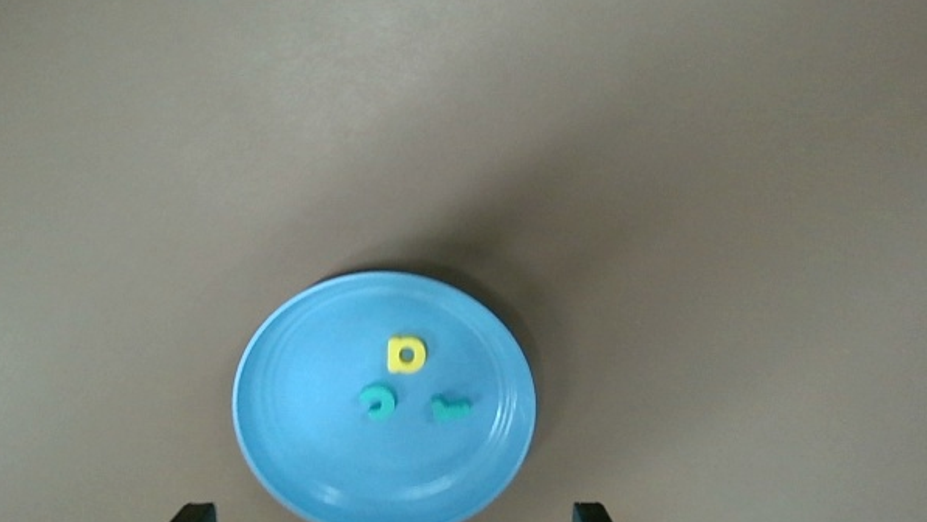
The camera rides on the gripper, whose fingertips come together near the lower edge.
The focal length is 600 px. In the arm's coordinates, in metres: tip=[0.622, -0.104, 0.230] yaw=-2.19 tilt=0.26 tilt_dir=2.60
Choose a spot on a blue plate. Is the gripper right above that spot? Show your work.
Blue plate: at (387, 401)
Spot straight below the gripper: (409, 270)
Gap right in the picture ~ -0.018 m
Gap up in the picture ~ -0.095 m
Picture right, in the arm's axes = (cos(yaw), sin(yaw)) = (cos(-2.19), sin(-2.19)) = (-0.580, -0.814)
Picture up, in the arm's axes = (-sin(yaw), cos(yaw)) = (0.814, -0.580)
Move = gap right * picture right + gap up * picture up = -0.018 * (-0.580, -0.814) + (-0.095) * (0.814, -0.580) = (-0.067, 0.070) m
Goal = tip + move = (0.622, -0.104) + (-0.067, 0.070) = (0.555, -0.034) m
Length of the move = sqrt((-0.067)**2 + 0.070**2) = 0.097 m
Lined up (within 0.02 m)? 0.097 >= 0.02, so no
